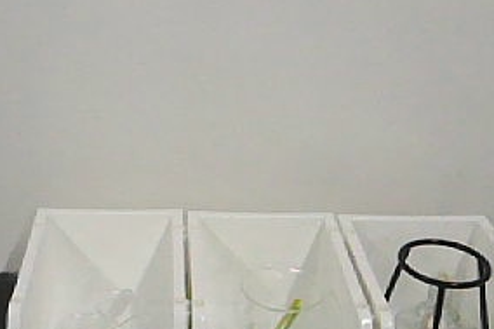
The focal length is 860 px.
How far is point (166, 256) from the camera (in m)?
0.914
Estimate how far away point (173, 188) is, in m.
0.958
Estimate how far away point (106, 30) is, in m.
0.884
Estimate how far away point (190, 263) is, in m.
0.821
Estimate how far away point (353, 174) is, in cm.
94.3
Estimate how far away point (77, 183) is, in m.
0.957
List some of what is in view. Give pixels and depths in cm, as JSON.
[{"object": "small beaker in middle bin", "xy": [267, 293], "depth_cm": 90.5}, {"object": "black wire tripod stand", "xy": [400, 267], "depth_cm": 89.6}]
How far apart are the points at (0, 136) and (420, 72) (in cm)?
45.2
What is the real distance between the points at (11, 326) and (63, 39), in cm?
31.3
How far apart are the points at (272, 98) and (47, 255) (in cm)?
29.2
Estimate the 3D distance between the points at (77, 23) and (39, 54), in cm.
5.3
